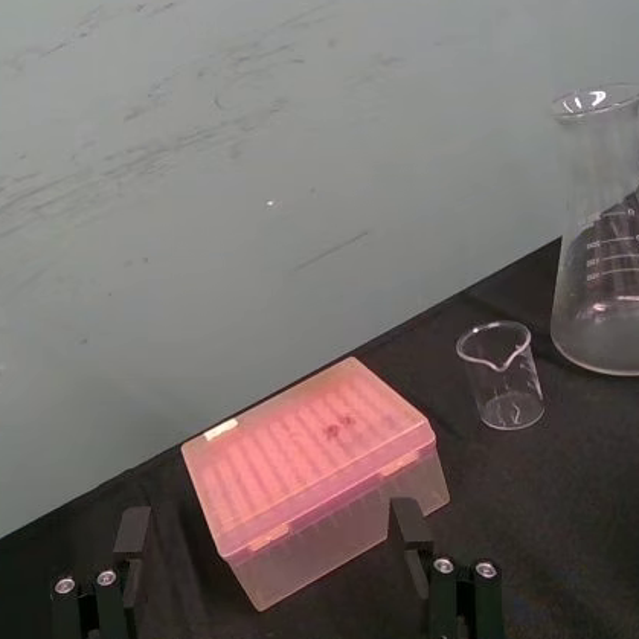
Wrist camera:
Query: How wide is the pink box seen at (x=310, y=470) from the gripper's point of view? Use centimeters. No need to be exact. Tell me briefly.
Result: Measured across, the pink box seen at (x=310, y=470) comes to 11cm.
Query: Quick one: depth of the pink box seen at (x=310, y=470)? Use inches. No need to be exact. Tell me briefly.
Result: The distance from the camera to the pink box seen at (x=310, y=470) is 11in.
